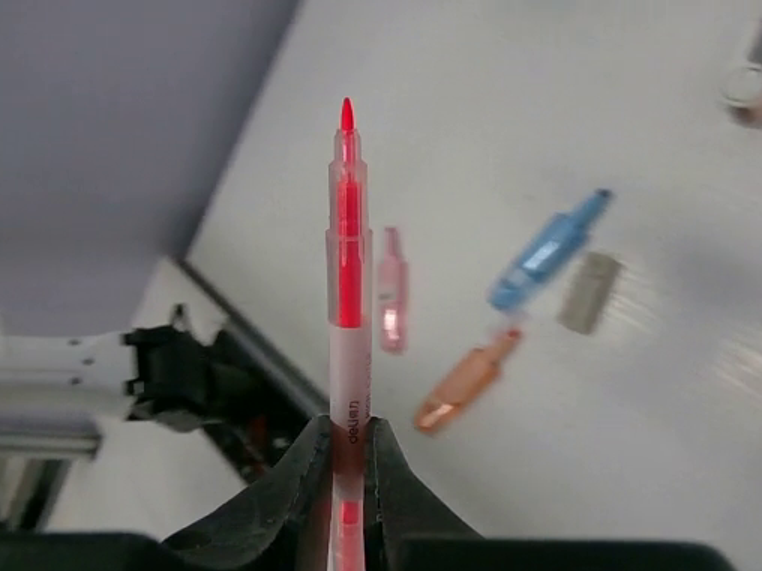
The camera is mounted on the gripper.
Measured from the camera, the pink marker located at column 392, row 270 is 53 cm away.
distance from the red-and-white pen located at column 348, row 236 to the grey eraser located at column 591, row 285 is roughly 32 cm
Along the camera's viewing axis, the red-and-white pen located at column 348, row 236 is 12 cm out.
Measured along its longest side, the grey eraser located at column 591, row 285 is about 6 cm.
